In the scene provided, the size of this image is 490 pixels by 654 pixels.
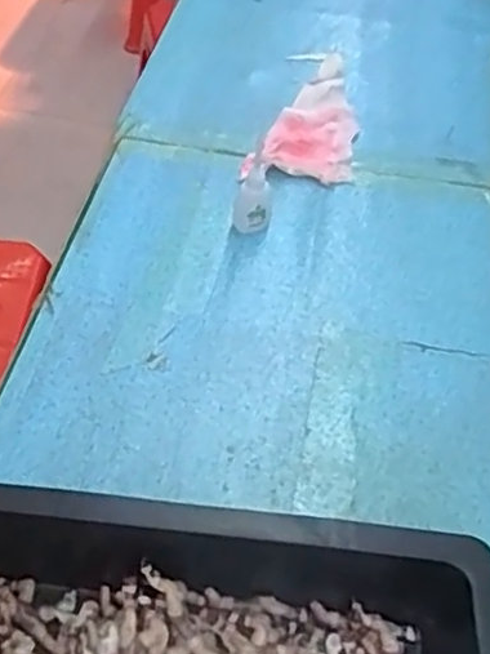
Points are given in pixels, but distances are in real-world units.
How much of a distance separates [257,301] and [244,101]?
0.29 meters

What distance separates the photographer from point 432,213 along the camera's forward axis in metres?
0.72

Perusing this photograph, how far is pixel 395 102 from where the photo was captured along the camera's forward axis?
830 mm

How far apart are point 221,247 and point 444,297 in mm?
194

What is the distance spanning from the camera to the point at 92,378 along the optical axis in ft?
1.92

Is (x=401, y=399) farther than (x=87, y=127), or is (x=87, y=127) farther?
(x=87, y=127)

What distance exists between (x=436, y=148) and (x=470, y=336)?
0.768 feet

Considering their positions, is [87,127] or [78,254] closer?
[78,254]

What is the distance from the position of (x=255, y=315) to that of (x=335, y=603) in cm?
24.1

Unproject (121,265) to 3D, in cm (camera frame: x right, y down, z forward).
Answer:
(-10.7, -5.4, 65.7)

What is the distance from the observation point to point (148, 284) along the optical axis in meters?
0.64

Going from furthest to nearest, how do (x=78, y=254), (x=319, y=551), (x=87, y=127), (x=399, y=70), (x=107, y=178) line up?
(x=87, y=127) > (x=399, y=70) > (x=107, y=178) > (x=78, y=254) > (x=319, y=551)

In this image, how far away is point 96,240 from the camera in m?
0.68

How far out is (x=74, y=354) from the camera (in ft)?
1.96

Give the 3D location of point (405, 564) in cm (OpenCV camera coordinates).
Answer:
(8.3, 12.4, 42.4)

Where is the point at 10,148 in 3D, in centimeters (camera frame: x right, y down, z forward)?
(-60.3, -45.8, 191.1)

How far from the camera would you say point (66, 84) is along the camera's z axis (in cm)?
209.0

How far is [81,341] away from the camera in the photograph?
23.92 inches

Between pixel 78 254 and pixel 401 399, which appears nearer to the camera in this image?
pixel 401 399

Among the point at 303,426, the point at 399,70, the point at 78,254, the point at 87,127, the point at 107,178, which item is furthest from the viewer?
the point at 87,127

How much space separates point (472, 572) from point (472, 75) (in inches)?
24.72

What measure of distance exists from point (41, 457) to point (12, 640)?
0.13 meters

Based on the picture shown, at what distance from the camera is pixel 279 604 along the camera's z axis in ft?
1.51
